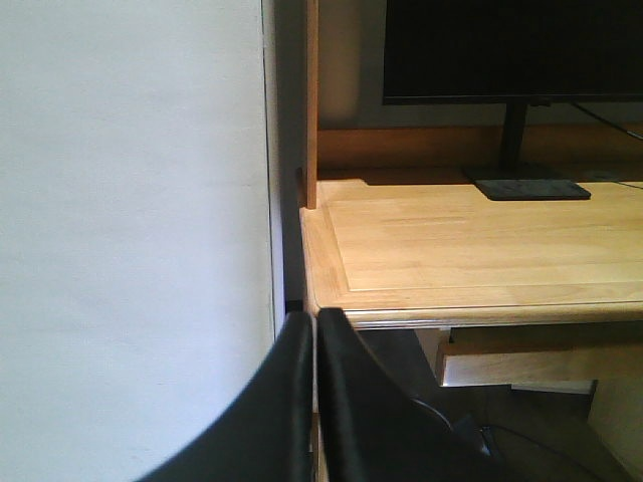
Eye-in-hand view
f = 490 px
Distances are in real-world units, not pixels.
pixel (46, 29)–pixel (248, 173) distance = 0.331 meters
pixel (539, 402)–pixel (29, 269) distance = 1.355 meters
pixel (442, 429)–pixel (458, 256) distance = 0.601 meters
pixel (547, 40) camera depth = 0.800 meters
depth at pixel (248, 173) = 0.769 meters
